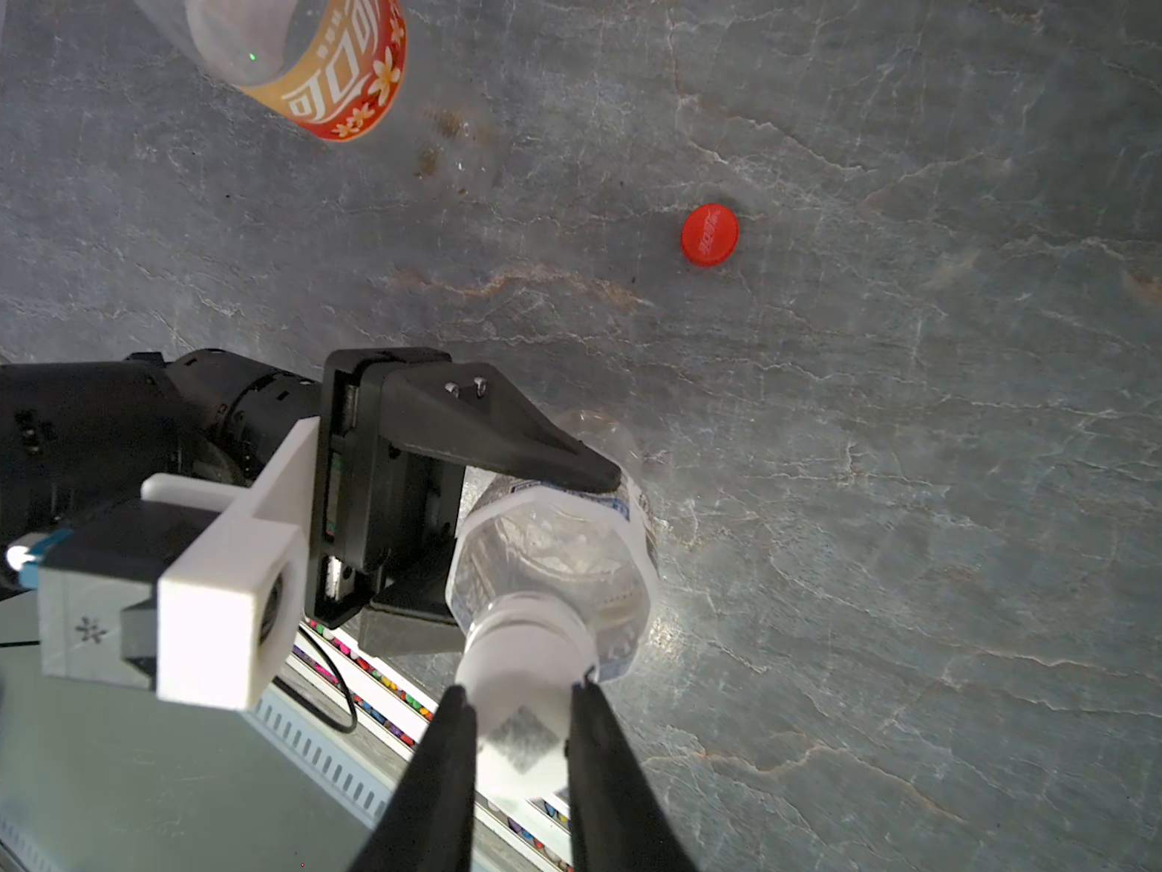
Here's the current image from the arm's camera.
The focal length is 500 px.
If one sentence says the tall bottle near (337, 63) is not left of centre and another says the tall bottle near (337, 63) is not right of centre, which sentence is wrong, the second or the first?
the first
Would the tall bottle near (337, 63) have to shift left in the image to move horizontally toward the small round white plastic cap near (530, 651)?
no
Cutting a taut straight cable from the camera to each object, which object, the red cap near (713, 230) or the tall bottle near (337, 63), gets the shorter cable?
the tall bottle
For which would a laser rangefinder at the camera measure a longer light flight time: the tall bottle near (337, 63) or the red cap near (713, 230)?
the red cap
